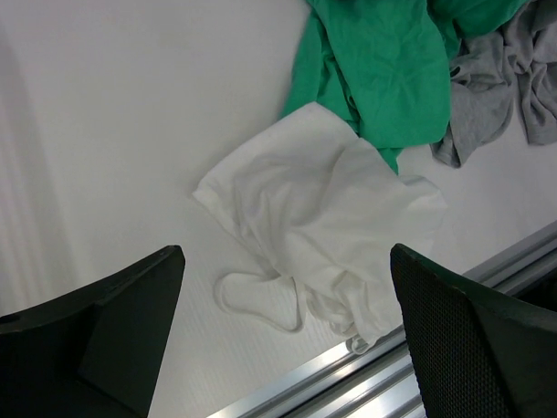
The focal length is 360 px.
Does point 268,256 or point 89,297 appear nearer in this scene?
point 89,297

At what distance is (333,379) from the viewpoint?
331mm

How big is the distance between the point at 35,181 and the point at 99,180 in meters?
0.049

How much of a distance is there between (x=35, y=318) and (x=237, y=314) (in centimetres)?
25.4

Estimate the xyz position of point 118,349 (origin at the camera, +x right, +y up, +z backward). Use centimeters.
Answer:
(-4.3, -3.7, -9.5)

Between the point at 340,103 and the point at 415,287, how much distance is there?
0.282 metres

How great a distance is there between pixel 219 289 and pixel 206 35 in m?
0.258

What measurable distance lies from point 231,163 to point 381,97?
0.172m

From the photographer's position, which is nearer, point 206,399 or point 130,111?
point 206,399

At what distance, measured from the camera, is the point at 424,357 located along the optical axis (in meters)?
0.113

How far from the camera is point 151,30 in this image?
1.154 feet

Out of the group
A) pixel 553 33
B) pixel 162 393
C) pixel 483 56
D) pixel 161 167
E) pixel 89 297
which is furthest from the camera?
pixel 553 33

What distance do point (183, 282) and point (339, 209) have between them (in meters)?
0.149

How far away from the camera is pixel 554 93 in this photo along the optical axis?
18.96 inches

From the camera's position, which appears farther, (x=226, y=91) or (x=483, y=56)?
(x=483, y=56)

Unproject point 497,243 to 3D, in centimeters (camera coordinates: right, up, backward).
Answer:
(26.1, -4.1, -42.0)

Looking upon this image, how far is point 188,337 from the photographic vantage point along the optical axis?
0.304 m

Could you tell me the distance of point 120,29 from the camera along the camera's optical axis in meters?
0.343

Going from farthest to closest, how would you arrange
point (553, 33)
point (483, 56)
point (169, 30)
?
1. point (553, 33)
2. point (483, 56)
3. point (169, 30)

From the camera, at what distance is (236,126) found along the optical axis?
1.167 ft

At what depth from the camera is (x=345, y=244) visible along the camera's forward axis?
0.299 m

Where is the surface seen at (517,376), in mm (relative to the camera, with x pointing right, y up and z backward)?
(45, -32, -67)

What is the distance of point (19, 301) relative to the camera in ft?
0.903
